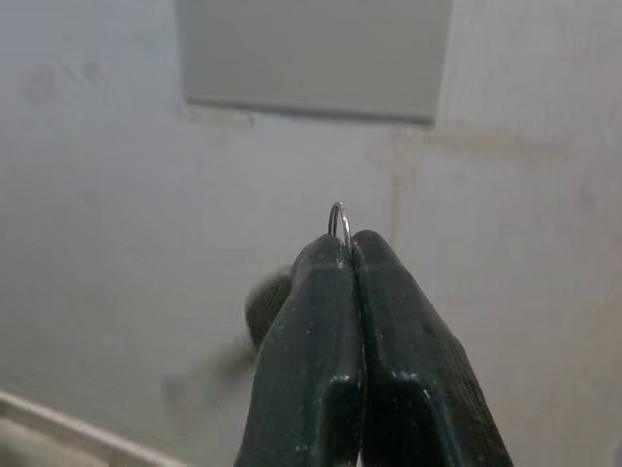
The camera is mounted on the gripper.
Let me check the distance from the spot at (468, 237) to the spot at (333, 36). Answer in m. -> 0.255 meters
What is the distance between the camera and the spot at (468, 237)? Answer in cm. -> 42.8 centimeters
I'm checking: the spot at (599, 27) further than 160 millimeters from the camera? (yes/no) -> yes
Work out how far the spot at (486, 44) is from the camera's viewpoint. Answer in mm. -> 359 millimeters
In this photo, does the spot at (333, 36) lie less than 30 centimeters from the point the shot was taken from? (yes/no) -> no
